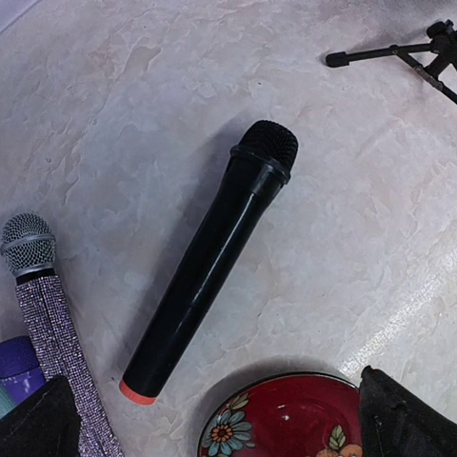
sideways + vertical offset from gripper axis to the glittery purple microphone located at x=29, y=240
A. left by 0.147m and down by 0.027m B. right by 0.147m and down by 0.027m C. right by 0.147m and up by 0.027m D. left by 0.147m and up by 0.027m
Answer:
A
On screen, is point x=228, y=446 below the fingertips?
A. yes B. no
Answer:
A
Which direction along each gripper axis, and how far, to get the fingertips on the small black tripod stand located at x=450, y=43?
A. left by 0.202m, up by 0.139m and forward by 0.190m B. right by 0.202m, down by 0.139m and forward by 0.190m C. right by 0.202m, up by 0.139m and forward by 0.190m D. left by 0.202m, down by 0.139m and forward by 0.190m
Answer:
C
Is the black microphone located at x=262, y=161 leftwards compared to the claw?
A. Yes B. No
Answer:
B
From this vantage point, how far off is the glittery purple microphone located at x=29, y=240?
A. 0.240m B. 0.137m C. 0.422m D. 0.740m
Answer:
A
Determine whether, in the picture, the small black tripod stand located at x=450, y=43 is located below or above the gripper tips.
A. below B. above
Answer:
B
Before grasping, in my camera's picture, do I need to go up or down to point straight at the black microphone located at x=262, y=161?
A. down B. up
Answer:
B
